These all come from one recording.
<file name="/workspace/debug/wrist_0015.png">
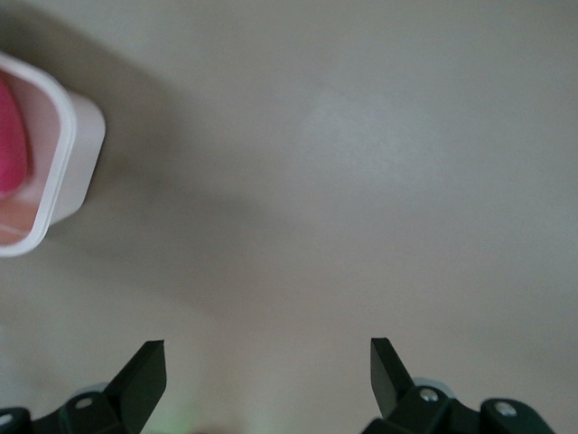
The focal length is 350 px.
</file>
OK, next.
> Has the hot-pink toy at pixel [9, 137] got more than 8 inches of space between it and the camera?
Yes
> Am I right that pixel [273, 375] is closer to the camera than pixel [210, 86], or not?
No
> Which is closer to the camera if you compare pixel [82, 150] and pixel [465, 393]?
Pixel [82, 150]
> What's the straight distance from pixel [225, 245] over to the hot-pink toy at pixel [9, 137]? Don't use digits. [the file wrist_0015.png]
Thirteen inches
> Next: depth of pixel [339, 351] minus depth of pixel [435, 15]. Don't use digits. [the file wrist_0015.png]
Five inches
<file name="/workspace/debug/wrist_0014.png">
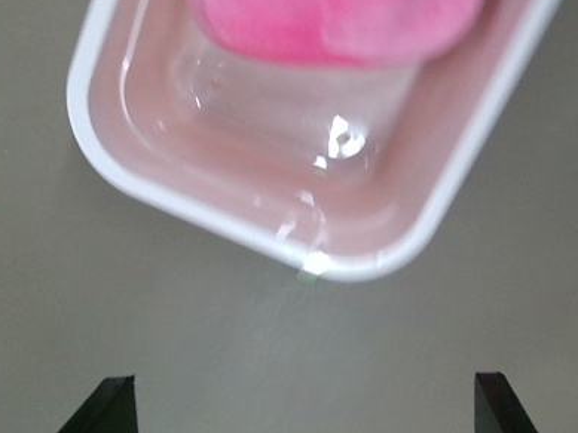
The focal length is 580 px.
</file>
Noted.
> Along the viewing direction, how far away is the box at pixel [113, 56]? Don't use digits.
Fourteen inches
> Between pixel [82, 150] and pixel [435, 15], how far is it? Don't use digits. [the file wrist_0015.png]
Twenty-one inches
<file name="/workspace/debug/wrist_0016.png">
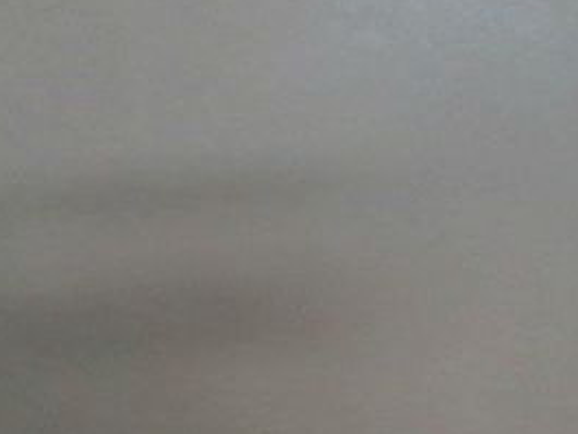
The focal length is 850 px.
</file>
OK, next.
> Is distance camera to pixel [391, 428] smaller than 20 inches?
No
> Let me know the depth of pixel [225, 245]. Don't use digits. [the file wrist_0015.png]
Twenty-three inches
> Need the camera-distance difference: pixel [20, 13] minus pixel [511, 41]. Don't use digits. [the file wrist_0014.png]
Six inches
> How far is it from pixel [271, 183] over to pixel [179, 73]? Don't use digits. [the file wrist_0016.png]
Four inches
